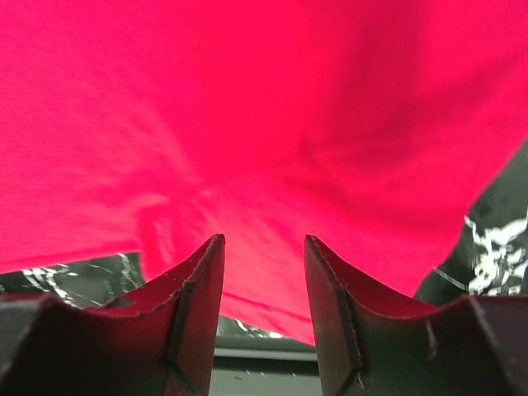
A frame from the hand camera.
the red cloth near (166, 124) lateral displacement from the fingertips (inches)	2.1 to the left
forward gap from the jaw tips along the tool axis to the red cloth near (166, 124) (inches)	2.5
